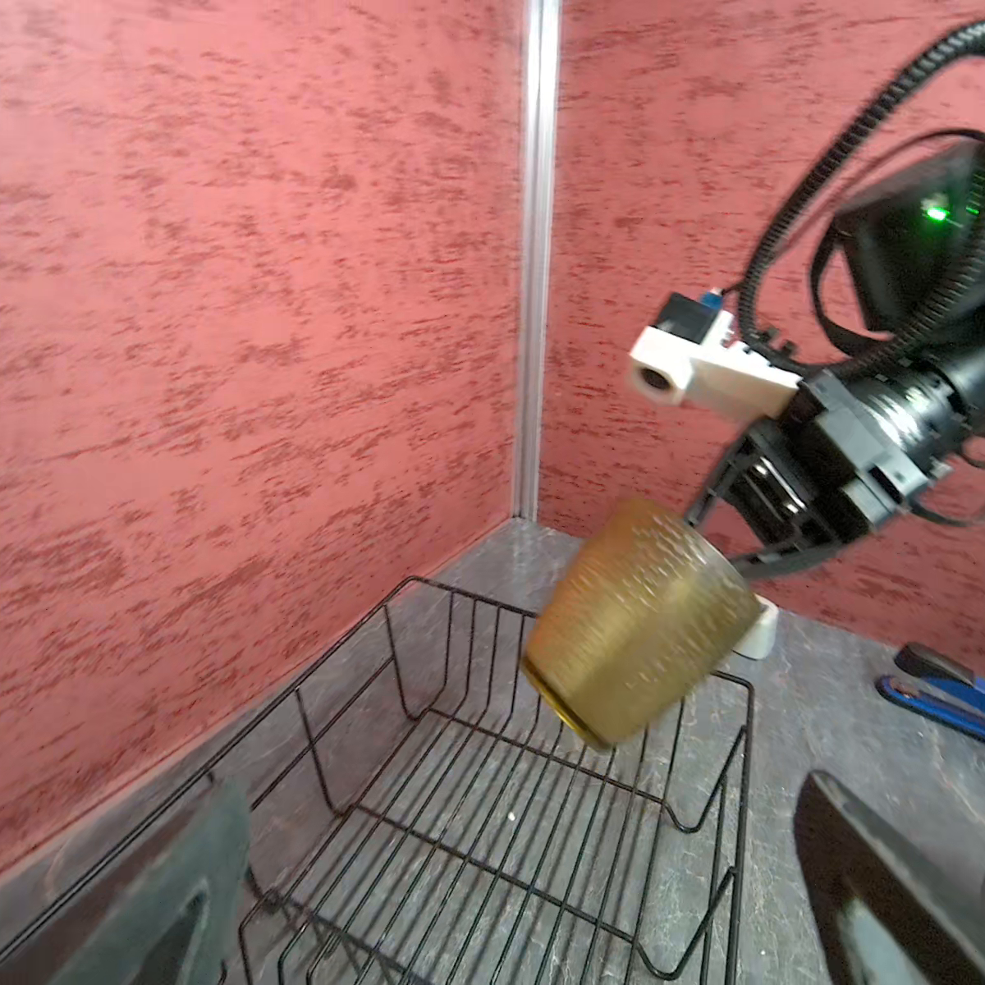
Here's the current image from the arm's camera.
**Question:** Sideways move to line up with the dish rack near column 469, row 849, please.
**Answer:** 4.1 centimetres to the left to line up with the dish rack near column 469, row 849.

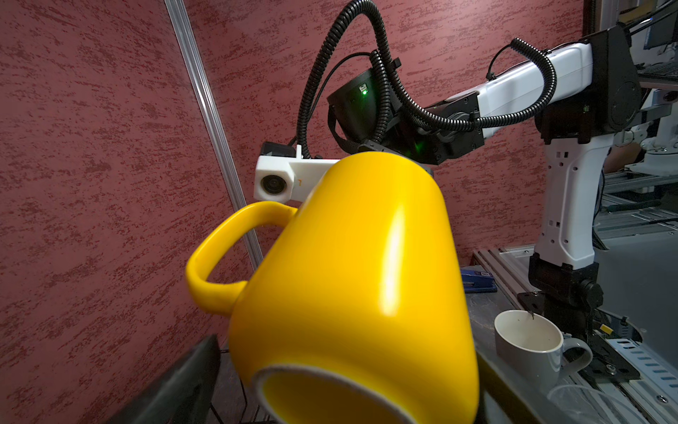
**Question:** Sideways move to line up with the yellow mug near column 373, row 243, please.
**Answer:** 1.1 centimetres to the right to line up with the yellow mug near column 373, row 243.

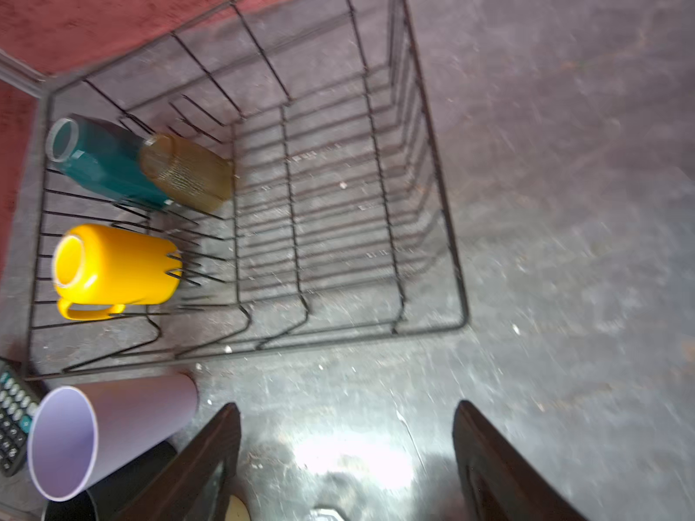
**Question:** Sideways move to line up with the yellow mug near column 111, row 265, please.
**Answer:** 23.9 centimetres to the left to line up with the yellow mug near column 111, row 265.

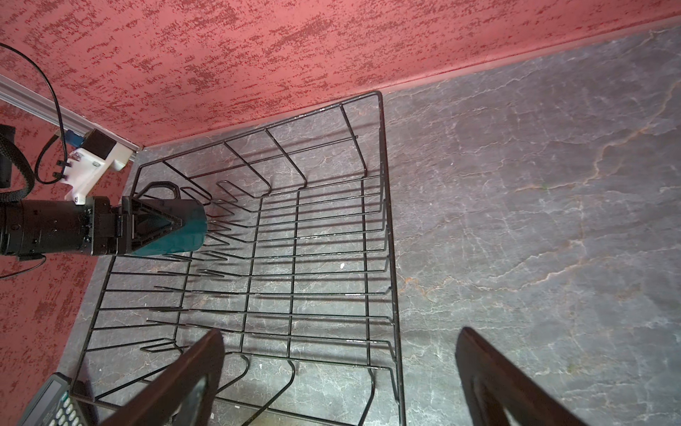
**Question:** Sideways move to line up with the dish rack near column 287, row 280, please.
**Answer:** 8.0 centimetres to the left to line up with the dish rack near column 287, row 280.

